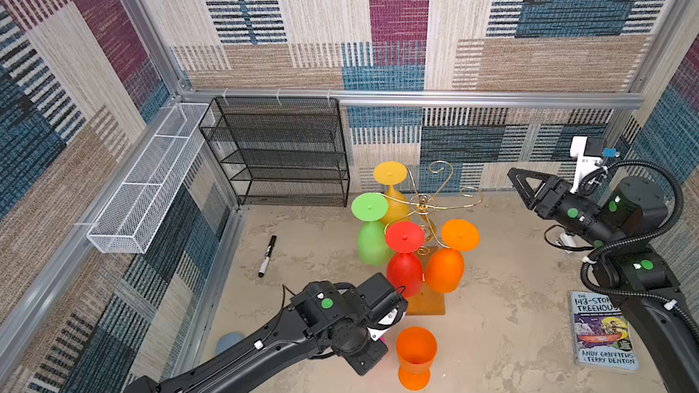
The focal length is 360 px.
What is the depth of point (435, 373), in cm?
86.3
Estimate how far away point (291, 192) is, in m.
1.250
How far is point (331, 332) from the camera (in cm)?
47.8
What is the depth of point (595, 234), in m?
0.556
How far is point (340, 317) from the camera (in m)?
0.472
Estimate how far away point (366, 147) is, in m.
1.131
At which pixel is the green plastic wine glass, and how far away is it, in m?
(369, 207), 0.742 m
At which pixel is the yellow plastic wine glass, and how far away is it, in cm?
(392, 173), 80.2 cm
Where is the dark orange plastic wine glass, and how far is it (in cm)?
(416, 348), 79.6 cm
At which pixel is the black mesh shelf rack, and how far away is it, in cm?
(255, 141), 109.1 cm
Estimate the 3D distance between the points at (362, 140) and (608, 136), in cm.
73.3
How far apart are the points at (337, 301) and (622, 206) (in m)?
0.408
